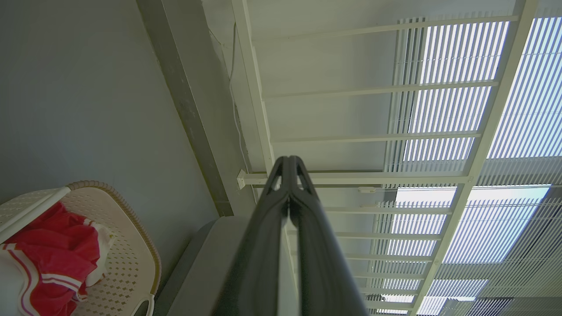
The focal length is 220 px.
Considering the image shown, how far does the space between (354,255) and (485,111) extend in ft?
3.30

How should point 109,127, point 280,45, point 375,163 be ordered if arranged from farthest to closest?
point 375,163 > point 280,45 > point 109,127

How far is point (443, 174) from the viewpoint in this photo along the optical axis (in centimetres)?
89.5

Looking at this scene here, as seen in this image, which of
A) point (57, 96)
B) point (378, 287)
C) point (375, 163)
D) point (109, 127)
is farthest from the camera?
point (378, 287)

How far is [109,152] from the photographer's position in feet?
1.59

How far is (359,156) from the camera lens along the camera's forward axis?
1.12 meters

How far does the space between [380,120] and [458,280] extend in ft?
4.20

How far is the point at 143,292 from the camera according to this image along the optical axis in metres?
0.41

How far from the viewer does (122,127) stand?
0.52 m

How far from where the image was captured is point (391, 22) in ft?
2.55

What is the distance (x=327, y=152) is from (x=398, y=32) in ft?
2.00

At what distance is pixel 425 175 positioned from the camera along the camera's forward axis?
894 millimetres

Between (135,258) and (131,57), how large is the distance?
1.620 feet

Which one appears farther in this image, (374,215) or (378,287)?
(378,287)

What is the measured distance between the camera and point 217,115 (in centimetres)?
84.7

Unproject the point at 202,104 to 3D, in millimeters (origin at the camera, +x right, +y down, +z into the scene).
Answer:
(-270, -163, 745)

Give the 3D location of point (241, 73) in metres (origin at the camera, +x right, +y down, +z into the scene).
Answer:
(-0.177, -0.357, 0.983)

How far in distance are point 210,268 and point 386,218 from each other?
3.042 ft

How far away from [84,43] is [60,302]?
1.594ft

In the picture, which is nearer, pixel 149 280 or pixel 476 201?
pixel 149 280

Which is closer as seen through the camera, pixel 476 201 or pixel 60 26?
pixel 60 26

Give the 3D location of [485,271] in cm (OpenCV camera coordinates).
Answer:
(131.4, 77.2, 128.2)

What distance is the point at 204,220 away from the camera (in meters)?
0.86
